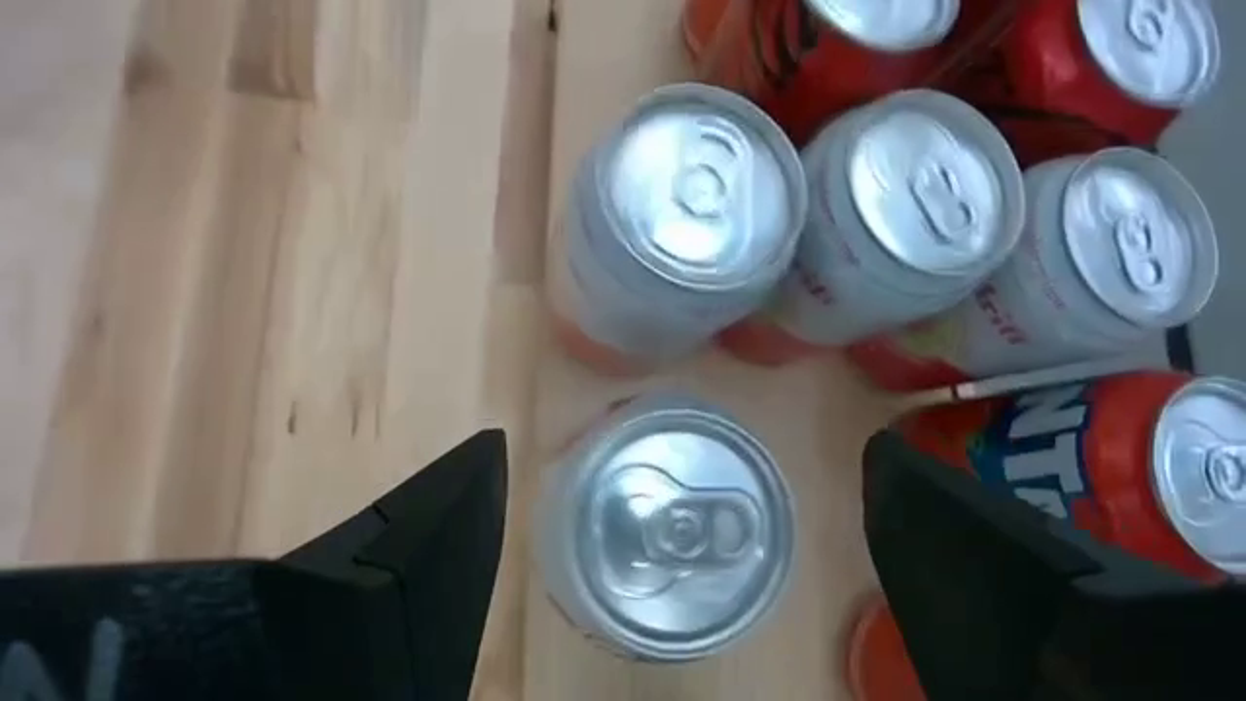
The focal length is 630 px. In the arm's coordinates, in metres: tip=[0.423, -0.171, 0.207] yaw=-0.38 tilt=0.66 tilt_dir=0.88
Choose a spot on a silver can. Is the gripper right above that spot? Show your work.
Silver can: at (664, 520)
Going straight down, the gripper lands at: (638, 474)
Error right in the picture ≈ 0.006 m
Error up in the picture ≈ -0.009 m
Picture right, in the arm's axes = (cos(yaw), sin(yaw)) = (cos(-0.38), sin(-0.38)) = (0.929, -0.371)
Picture up, in the arm's axes = (-sin(yaw), cos(yaw)) = (0.371, 0.929)
Move = error right * picture right + error up * picture up = 0.006 * (0.929, -0.371) + (-0.009) * (0.371, 0.929) = (0.002, -0.011) m
New position = tip + move = (0.423, -0.171) + (0.002, -0.011) = (0.425, -0.182) m
Length of the move = sqrt(0.002^2 + (-0.011)^2) = 0.011 m
Lined up (within 0.02 m)? 0.011 < 0.02, so yes
